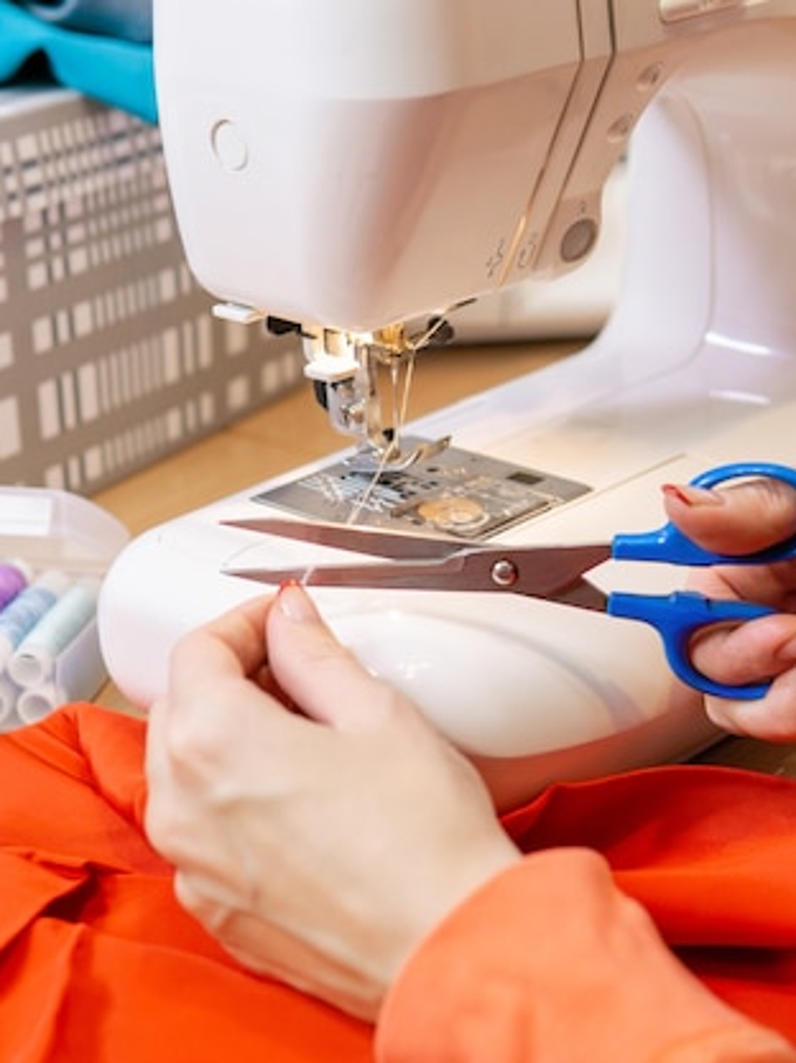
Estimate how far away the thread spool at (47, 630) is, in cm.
106.2
